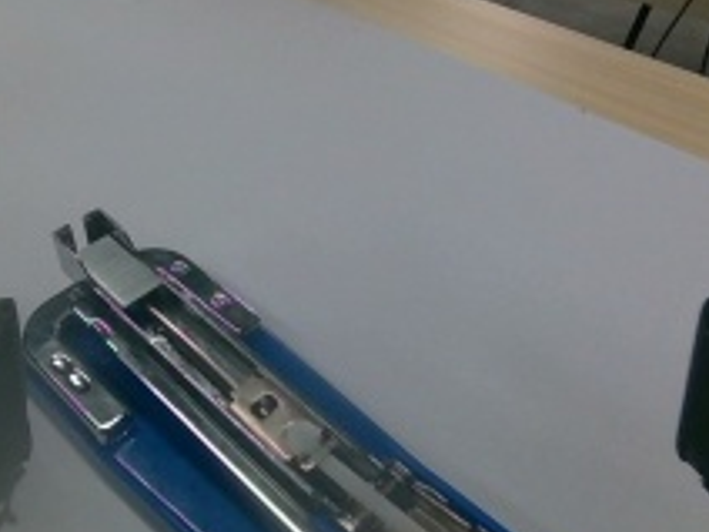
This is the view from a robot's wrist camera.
Input: what is distance of the stapler seen at (x=282, y=466) to the camera
Measure in centimeters.
Output: 14.9 centimeters
Input: Please report the distance between the lens and pixel (x=677, y=215). Measure in centimeters.
Output: 26.0 centimeters
Input: Estimate depth: pixel (x=289, y=476). Measure in centimeters.
Output: 14.8 centimeters
Input: Which is more close to camera, pixel (x=255, y=68) or pixel (x=526, y=326)?
Output: pixel (x=526, y=326)
Input: Can you tell how much farther the camera is from pixel (x=556, y=138) than from pixel (x=707, y=245)? Measure in centimeters.
Output: 3.9 centimeters
Input: Q: distance between the stapler seen at (x=282, y=466) and pixel (x=677, y=215)? Measure in centimeters.
Output: 17.7 centimeters
